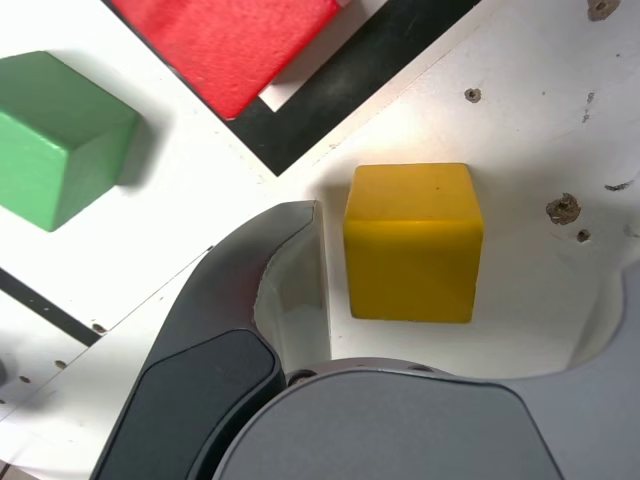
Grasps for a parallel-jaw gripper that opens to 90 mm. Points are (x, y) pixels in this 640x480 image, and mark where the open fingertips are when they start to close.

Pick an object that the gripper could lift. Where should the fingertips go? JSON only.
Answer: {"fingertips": [[326, 225], [499, 224]]}

